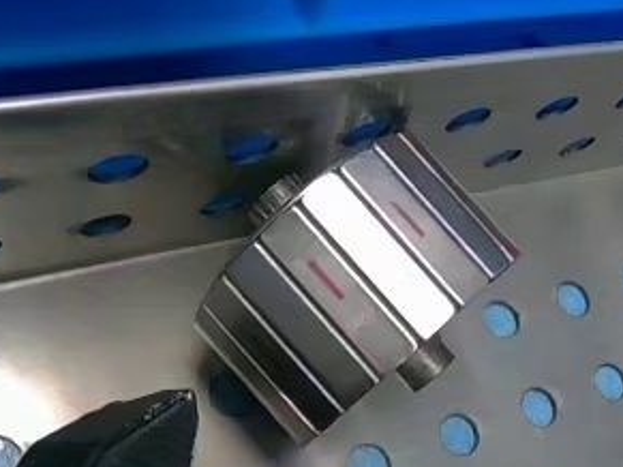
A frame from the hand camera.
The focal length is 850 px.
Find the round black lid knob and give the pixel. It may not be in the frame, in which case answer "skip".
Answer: skip
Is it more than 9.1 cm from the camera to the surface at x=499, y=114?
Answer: Yes
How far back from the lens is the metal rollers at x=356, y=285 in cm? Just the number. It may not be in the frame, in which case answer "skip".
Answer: 10.6
